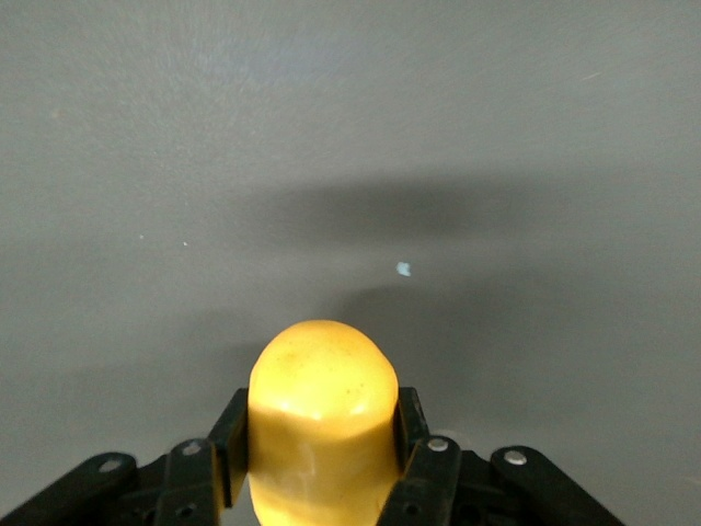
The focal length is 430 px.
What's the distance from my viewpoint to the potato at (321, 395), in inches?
Looking through the camera, the potato at (321, 395) is about 5.1 inches away.
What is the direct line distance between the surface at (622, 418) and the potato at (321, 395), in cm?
A straight line from the surface at (622, 418) to the potato at (321, 395) would be 20.4 centimetres long.
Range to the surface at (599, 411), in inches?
From the viewpoint of this photo, the surface at (599, 411) is 9.4 inches away.
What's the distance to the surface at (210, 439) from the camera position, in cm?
The camera sees the surface at (210, 439) at a depth of 12.1 centimetres.
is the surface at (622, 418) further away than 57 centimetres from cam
no
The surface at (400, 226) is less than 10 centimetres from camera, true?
no
